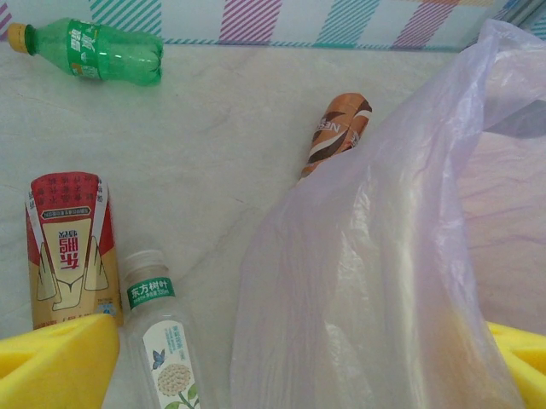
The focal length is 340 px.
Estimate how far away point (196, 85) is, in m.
0.459
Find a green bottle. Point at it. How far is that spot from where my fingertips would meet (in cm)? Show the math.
Where the fingertips would meet: pixel (270, 332), depth ~ 9.3 cm
Green bottle: pixel (90, 50), depth ~ 37.0 cm
Forward = object depth - fingertip depth = 37.0 - 9.3 = 27.7 cm
Right of the fingertips ~ -19.9 cm
Down from the fingertips ~ -20.8 cm
Distance = sqrt(forward**2 + right**2 + down**2) = sqrt(27.7**2 + (-19.9)**2 + (-20.8)**2) = 39.9 cm
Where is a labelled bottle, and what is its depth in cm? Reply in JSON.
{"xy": [167, 366], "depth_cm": 25.6}
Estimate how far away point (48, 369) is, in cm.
6.6
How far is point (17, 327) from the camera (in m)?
0.290
